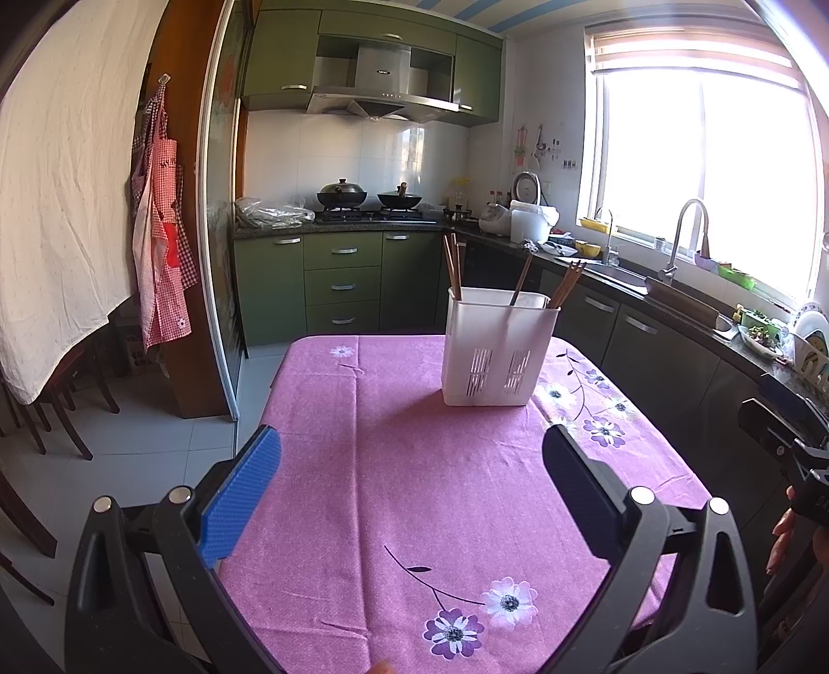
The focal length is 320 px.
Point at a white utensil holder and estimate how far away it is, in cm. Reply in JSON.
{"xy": [496, 345], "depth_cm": 39.9}
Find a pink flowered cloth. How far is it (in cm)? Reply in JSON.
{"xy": [413, 532], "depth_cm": 26.5}
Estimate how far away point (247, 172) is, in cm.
175.5
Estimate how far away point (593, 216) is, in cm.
156.1
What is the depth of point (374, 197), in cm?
215.3
